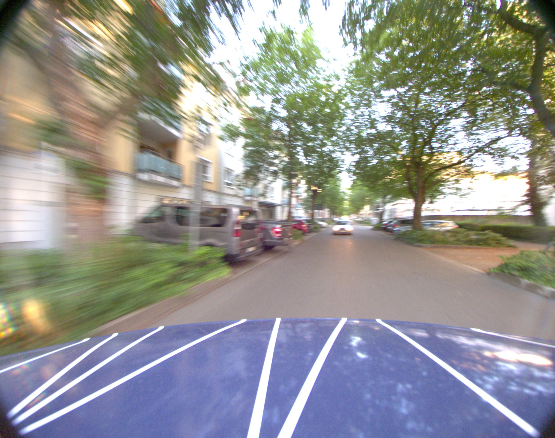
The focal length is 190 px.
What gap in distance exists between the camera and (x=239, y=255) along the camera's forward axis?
563 cm

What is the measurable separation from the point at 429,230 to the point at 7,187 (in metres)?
21.9

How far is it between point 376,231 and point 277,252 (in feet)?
66.8

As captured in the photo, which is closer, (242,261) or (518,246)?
(242,261)

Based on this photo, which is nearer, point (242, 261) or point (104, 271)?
point (104, 271)

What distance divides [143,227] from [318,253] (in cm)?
730

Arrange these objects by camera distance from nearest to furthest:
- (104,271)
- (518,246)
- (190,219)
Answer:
1. (104,271)
2. (190,219)
3. (518,246)

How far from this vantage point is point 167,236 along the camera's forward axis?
615cm

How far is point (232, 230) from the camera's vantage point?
5457 millimetres

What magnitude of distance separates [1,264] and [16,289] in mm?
1153

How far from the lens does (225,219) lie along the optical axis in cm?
642

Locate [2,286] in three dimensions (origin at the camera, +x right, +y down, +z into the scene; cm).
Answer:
(-417, 99, 294)

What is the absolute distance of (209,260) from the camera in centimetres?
492

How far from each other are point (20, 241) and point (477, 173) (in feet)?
80.7

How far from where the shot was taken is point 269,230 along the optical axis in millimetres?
7114

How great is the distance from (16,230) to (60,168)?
6.08 metres

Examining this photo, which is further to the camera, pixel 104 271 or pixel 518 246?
pixel 518 246

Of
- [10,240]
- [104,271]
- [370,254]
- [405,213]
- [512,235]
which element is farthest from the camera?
[405,213]

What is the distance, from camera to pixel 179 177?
35.0ft

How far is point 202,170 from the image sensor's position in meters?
4.69

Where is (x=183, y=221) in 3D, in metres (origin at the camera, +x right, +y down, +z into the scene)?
(-3.35, 0.01, 6.84)

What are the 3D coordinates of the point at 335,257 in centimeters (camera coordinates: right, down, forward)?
(244, 156, 830)

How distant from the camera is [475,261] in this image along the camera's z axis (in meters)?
7.87
